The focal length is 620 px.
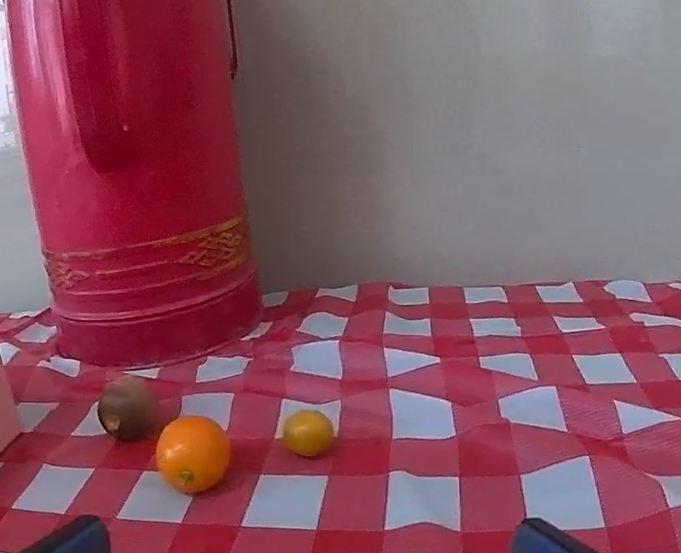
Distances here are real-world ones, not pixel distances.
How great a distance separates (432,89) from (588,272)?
0.620 ft

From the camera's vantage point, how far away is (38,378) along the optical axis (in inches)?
13.71

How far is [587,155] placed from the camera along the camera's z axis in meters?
0.45

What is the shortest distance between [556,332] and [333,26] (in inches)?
10.74

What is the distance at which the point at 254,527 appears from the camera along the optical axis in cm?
22.1

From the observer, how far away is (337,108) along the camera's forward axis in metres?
0.47

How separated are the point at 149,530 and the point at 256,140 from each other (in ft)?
1.08

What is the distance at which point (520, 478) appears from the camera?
0.24 metres

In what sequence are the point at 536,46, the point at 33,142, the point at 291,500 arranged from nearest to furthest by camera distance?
the point at 291,500
the point at 33,142
the point at 536,46

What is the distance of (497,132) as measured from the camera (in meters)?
0.46

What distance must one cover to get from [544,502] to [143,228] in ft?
0.85

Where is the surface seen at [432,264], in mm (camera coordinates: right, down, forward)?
(72, -10, 490)

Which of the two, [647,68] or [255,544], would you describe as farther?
[647,68]

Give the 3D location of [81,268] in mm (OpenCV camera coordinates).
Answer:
(-156, -8, 356)

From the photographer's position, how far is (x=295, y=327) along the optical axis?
1.324 feet

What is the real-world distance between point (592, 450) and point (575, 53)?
0.32 m

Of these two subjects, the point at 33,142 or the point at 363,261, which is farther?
the point at 363,261

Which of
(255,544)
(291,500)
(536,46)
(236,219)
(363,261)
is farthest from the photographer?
(363,261)

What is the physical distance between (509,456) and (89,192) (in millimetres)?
265

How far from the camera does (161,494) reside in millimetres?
244

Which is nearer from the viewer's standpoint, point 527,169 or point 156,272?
point 156,272

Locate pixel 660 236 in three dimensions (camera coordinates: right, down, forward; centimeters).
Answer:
(26.1, -4.0, 46.3)

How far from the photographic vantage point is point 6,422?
0.937 feet
